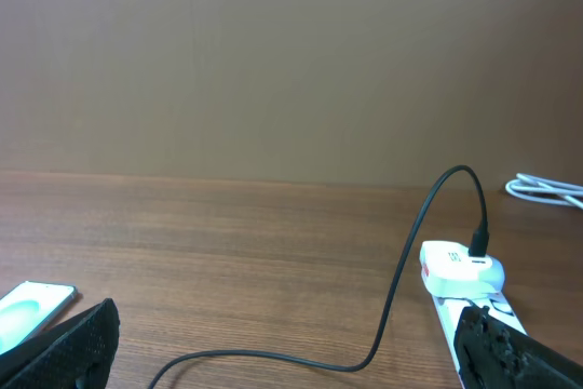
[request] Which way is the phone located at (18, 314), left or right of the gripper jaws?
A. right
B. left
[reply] B.
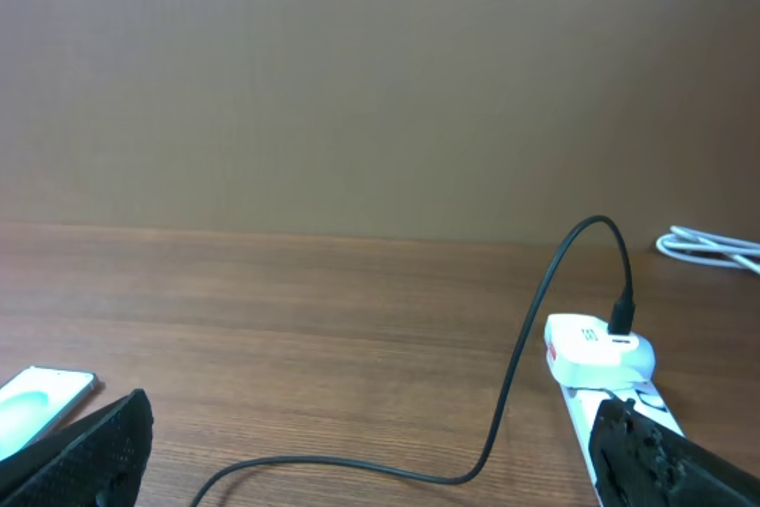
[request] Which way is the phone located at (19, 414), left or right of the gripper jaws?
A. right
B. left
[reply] B.
